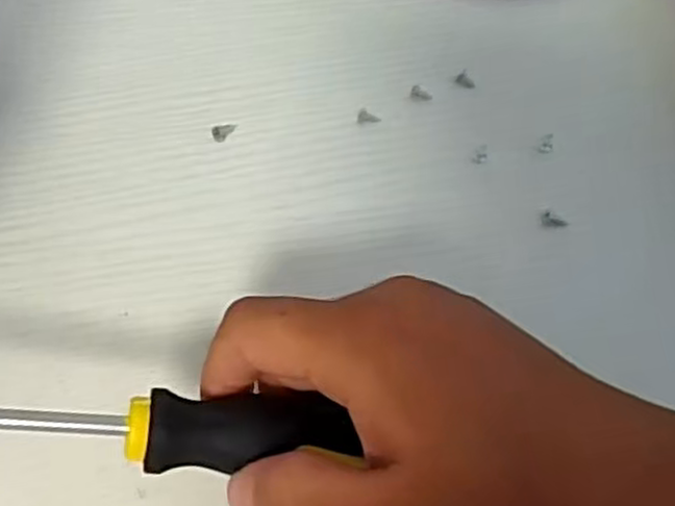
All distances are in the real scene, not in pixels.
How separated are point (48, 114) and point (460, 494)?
22.8cm

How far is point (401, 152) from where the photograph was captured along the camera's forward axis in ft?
1.083

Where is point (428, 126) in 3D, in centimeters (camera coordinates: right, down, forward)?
(4.0, -5.6, 33.7)

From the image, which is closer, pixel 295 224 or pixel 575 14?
pixel 295 224

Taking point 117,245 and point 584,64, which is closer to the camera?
point 117,245

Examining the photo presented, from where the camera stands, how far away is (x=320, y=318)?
20.0cm

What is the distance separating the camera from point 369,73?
345 millimetres

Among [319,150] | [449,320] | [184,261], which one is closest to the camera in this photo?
[449,320]

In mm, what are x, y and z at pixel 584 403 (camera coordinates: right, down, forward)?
(60, 36, 201)

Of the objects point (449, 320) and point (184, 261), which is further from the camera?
point (184, 261)

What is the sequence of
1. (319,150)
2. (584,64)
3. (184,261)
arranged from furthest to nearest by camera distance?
(584,64), (319,150), (184,261)

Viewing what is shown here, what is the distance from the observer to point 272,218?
11.99 inches

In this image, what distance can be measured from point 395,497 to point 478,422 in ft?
0.088

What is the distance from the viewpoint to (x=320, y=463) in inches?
7.67

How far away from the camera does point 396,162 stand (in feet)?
1.076

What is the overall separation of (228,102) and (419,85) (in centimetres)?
8.7

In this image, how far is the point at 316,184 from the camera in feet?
1.034

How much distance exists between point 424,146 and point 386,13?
0.076 meters

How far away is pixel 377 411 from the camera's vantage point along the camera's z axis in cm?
19.1

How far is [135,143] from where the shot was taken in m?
0.314

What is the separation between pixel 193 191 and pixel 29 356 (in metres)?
0.090

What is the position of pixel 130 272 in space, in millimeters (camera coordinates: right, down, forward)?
(-80, 7, 289)

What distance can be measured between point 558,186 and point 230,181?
13.6 cm
